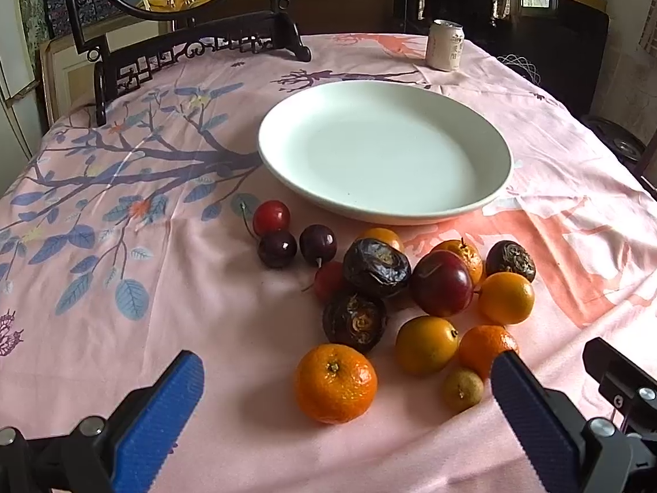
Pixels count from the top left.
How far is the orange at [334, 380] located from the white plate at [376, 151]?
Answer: 25.1cm.
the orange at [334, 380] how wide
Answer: 4.3cm.
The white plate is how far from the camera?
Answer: 35.4cm.
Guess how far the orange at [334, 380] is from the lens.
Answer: 17.2cm.
